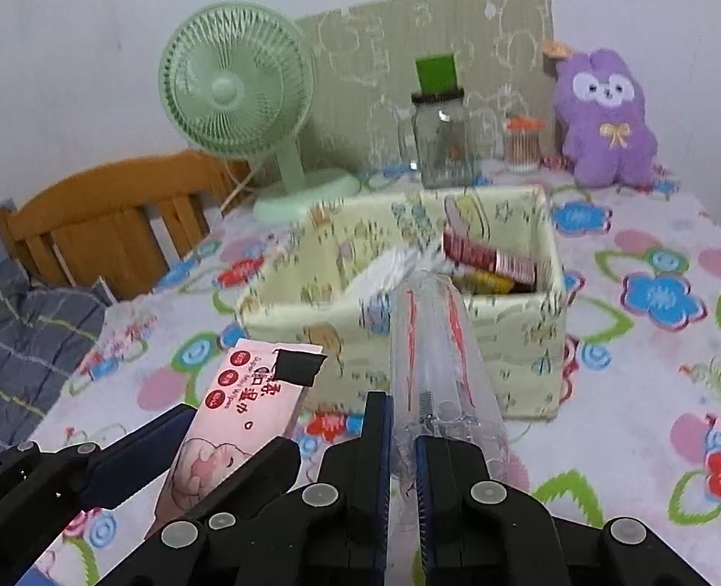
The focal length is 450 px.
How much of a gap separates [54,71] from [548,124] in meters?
1.05

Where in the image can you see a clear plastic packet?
[440, 362]

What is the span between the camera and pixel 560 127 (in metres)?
0.58

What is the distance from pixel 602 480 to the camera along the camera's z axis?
0.21m

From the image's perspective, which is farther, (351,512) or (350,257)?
(350,257)

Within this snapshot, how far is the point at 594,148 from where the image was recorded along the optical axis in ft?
1.66

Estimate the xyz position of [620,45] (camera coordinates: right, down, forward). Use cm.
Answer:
(39.0, -38.4, 52.5)

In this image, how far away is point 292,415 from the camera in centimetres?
14.8

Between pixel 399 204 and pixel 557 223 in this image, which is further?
pixel 557 223

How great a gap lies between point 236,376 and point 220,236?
53.2 centimetres

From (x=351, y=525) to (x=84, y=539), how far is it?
0.30 meters

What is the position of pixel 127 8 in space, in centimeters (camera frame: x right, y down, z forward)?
(-47.0, -54.9, 66.0)

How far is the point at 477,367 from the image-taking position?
0.13m

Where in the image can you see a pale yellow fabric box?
(331, 297)

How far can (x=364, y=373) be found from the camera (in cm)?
26.9

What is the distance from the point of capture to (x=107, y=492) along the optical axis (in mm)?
116

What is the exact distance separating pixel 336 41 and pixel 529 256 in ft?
1.68

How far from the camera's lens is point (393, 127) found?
2.321 feet

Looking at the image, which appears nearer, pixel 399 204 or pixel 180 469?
pixel 180 469
